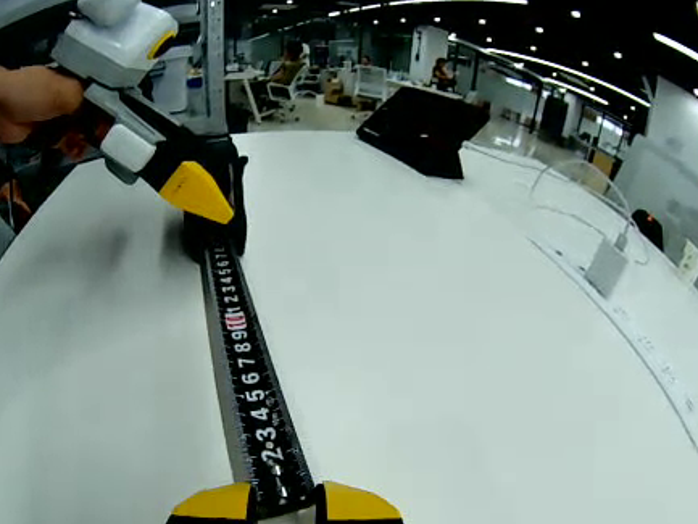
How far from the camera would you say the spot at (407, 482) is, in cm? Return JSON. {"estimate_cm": 12.9}
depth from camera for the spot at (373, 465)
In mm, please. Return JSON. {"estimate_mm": 134}
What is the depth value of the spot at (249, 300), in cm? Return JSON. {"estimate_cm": 18.9}
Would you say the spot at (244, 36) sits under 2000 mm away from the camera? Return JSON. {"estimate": false}
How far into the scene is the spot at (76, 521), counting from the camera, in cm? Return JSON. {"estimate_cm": 7.6}
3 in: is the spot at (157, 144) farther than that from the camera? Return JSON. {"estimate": true}
